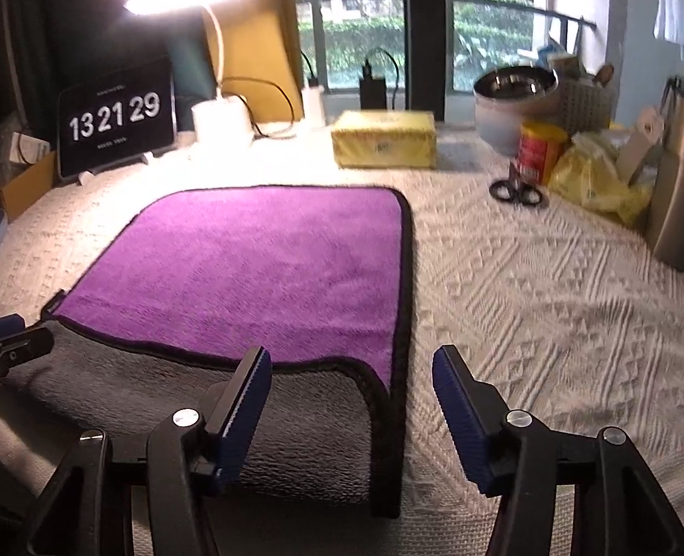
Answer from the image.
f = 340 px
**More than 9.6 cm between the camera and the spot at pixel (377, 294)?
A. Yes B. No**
A

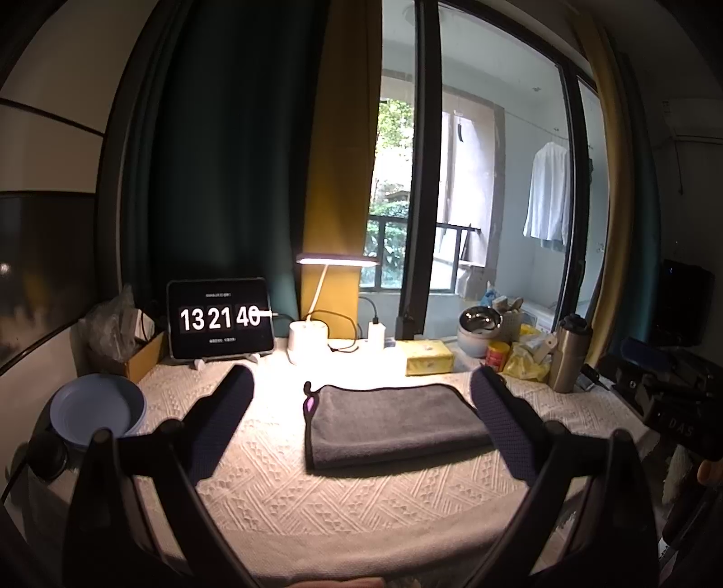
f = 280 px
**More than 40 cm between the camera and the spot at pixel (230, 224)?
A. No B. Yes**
B

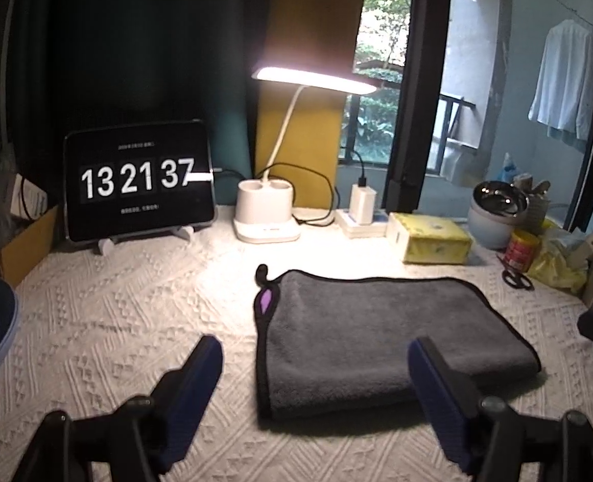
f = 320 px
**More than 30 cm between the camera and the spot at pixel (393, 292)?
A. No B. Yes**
B

